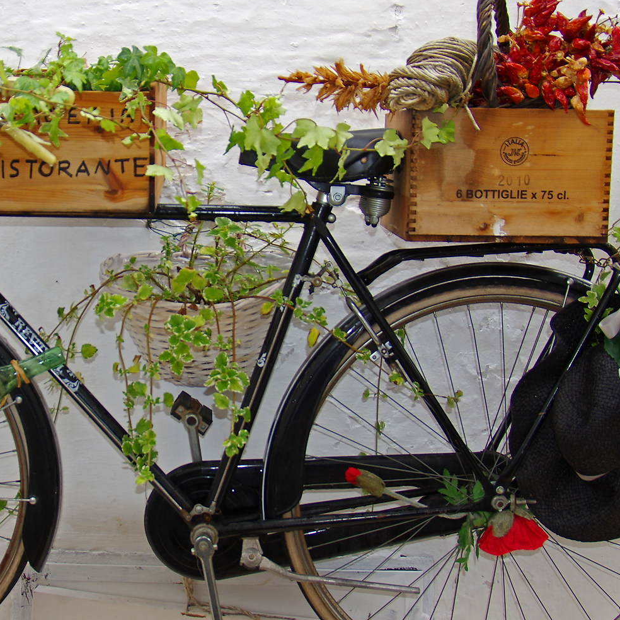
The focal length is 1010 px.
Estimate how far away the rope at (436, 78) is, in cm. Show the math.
Edge pixels: (388, 73), (470, 73)
Physical size ≈ 13.2 cm
Size in the image = 470 − 388 = 82 px
Distance from the camera = focal length × physical size / size in the image = 1010 × 13.2 / 82 = 162.6 cm
